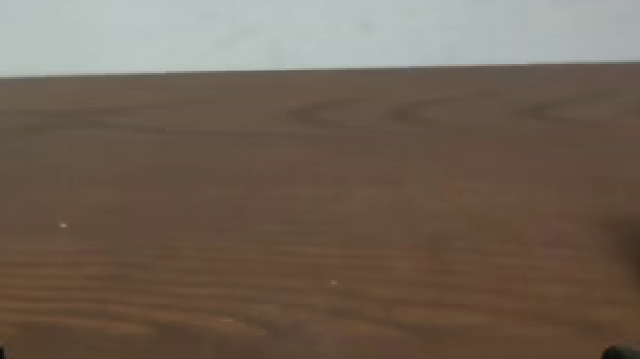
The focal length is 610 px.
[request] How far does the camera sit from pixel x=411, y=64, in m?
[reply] 0.600 meters
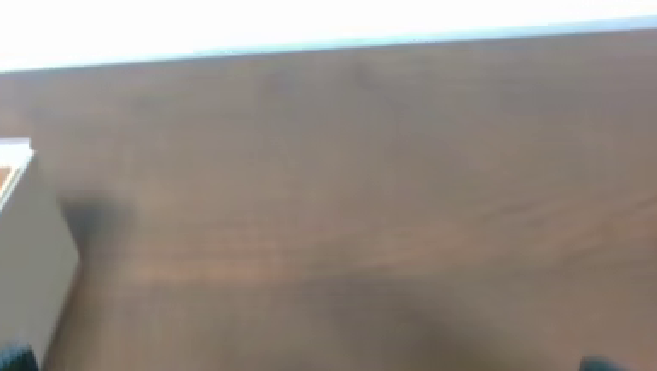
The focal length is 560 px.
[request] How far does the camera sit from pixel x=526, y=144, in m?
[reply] 0.487 meters
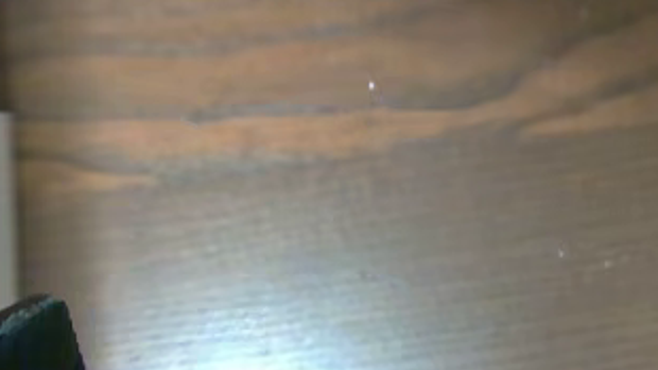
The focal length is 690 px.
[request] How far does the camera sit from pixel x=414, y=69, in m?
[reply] 0.256 meters
